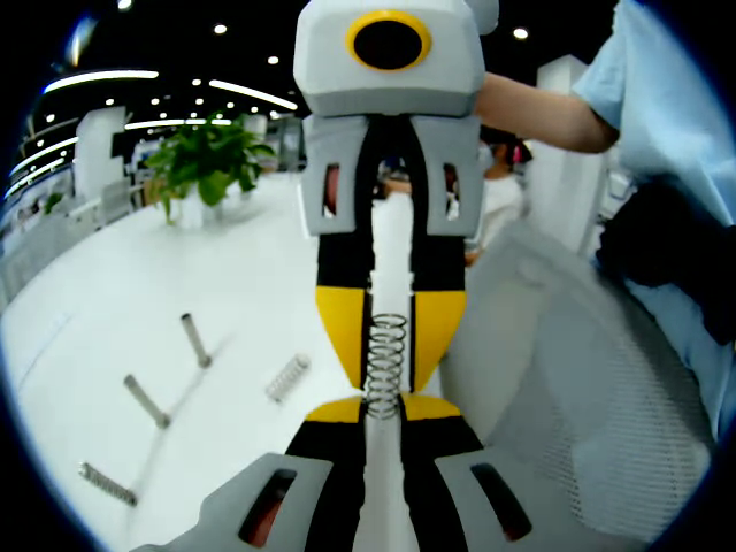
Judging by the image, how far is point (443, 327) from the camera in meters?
0.093

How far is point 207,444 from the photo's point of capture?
0.398 feet

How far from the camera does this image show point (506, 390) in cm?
16.7

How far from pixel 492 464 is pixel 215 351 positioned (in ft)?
0.823

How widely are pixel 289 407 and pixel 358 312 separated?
0.132m

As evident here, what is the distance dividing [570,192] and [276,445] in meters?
1.956

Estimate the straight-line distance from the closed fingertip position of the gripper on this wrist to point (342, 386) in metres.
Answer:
0.094

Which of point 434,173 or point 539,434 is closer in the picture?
point 434,173

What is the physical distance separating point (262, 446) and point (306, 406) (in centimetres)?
5.2

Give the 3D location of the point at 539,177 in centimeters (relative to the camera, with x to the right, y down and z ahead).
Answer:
(136.0, -85.8, 153.8)

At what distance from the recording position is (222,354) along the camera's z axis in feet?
0.664

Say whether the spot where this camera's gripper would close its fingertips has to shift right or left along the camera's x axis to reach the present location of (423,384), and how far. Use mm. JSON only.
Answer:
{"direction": "right", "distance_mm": 17}

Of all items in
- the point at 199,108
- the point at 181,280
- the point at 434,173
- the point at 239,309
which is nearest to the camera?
the point at 434,173

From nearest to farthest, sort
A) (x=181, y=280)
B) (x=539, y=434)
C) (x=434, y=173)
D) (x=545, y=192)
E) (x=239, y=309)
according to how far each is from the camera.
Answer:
1. (x=434, y=173)
2. (x=539, y=434)
3. (x=239, y=309)
4. (x=181, y=280)
5. (x=545, y=192)

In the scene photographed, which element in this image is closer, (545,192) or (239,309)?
(239,309)

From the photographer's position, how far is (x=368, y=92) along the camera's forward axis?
0.077m

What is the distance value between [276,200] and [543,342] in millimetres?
859

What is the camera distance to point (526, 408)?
0.477 ft

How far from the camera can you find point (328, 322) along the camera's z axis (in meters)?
0.099

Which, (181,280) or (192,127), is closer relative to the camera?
(181,280)

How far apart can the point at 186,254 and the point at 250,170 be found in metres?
0.303

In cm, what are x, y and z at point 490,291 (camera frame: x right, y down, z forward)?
(12.3, 1.0, 23.8)

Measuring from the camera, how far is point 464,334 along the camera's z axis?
0.801 feet

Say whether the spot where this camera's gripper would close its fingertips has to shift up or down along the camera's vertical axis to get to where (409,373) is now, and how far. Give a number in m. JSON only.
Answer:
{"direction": "up", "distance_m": 0.019}

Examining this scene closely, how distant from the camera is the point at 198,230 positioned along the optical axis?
0.485 metres

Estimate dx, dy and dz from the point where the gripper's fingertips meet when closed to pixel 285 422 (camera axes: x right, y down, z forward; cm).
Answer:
(-7.2, 5.1, 4.3)

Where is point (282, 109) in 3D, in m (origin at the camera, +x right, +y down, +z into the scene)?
(-2.176, -4.060, 4.407)
